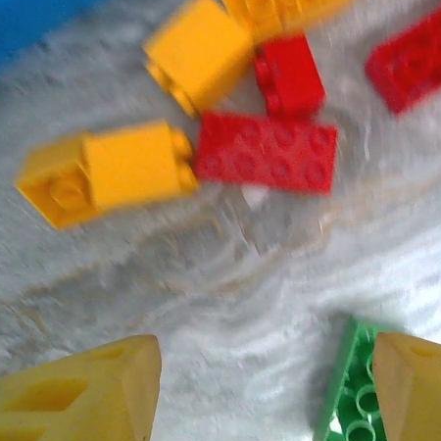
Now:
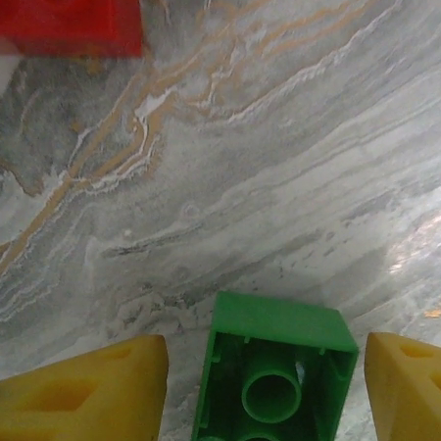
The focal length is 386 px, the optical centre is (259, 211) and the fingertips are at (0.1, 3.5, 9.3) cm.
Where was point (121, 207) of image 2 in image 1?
[303, 265]
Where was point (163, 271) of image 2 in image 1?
[319, 302]
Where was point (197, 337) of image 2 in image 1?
[331, 341]
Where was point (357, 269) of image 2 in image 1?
[421, 313]
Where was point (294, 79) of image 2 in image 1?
[395, 213]
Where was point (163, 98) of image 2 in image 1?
[332, 216]
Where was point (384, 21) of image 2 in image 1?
[439, 191]
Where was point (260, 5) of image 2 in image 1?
[382, 180]
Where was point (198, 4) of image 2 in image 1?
[354, 177]
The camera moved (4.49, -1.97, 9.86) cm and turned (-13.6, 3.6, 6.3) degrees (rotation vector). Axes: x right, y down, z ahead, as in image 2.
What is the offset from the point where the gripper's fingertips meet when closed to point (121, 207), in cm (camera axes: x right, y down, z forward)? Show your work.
Match in image 1: (303, 265)
Lens distortion: small
Without the rotation = (303, 265) rotated by (13.6, -3.6, -6.3) degrees = (279, 169)
Disparity in x = 279 - 121 = 158 px
Pixels from centre = 279 - 259 = 20 px
Depth = (focal length * move right - pixels from centre * move ahead) / disparity = (386 * 4.49 - 20 * 9.86) / 158 = (1733.14 - 197.2) / 158 = 1535.94 / 158 = 9.7 cm
Right of the camera = (x - centre x) * depth / focal length = (121 - 259) * 9.7 / 386 = -3.5 cm
Down from the camera = (y - centre y) * depth / focal length = (207 - 211) * 9.7 / 386 = -0.1 cm
From the fingertips = (right, down, depth) - fingertips = (-3.5, -0.1, 9.7) - (0.1, 3.5, 9.3) = (-3.6, -3.6, 0.4) cm
Would closing now pinch that exact spot? no
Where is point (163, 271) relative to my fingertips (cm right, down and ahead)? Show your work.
Match in image 1: (319, 302)
Lens distortion: small
Without the rotation = (319, 302) rotated by (13.6, -3.6, -6.3) degrees = (297, 203)
Disparity in x = 297 - 163 = 134 px
Pixels from centre = 297 - 259 = 38 px
Depth = (focal length * move right - pixels from centre * move ahead) / disparity = (386 * 4.49 - 38 * 9.86) / 134 = (1733.14 - 374.68) / 134 = 1358.46 / 134 = 10.1 cm
Right of the camera = (x - centre x) * depth / focal length = (163 - 259) * 10.1 / 386 = -2.5 cm
Down from the camera = (y - centre y) * depth / focal length = (271 - 211) * 10.1 / 386 = 1.6 cm
From the fingertips = (right, down, depth) - fingertips = (-2.5, 1.6, 10.1) - (0.1, 3.5, 9.3) = (-2.6, -1.9, 0.8) cm
Would closing now pinch that exact spot? no
